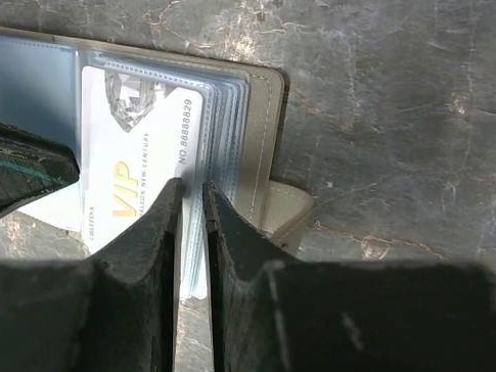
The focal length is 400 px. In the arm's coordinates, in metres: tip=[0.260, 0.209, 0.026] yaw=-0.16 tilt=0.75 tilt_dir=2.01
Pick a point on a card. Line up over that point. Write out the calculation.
Card: at (140, 124)
Spot straight below the gripper: (208, 175)
Gap right in the image: about -0.024 m
Gap up in the image: about 0.021 m
Image right, in the arm's axes = (cos(yaw), sin(yaw)) = (cos(-0.16), sin(-0.16)) = (0.987, -0.159)
Image up, in the arm's axes = (-sin(yaw), cos(yaw)) = (0.159, 0.987)
Move = gap right * image right + gap up * image up = -0.024 * (0.987, -0.159) + 0.021 * (0.159, 0.987) = (-0.020, 0.025) m
Goal = tip + move = (0.260, 0.209) + (-0.020, 0.025) = (0.240, 0.234) m
Length of the move = sqrt((-0.020)^2 + 0.025^2) = 0.032 m
Already lined up (within 0.02 m)? 0.032 >= 0.02, so no
